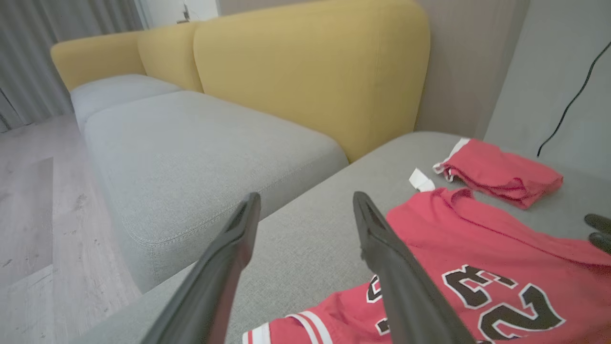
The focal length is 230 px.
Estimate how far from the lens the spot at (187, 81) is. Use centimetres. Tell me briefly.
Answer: I'd say 136.3 centimetres.
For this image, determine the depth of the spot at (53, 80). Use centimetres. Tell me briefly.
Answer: 221.1 centimetres or so.
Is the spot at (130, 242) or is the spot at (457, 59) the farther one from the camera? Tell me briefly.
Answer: The spot at (457, 59) lies farther out.
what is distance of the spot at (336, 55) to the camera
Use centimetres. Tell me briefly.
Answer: It's about 61.4 centimetres away.
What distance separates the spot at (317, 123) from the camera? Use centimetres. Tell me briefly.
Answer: 75.6 centimetres or so.
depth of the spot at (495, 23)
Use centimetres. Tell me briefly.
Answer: It's 58.2 centimetres away.
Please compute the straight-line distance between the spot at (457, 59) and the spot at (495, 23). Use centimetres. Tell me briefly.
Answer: That's roughly 11.7 centimetres.
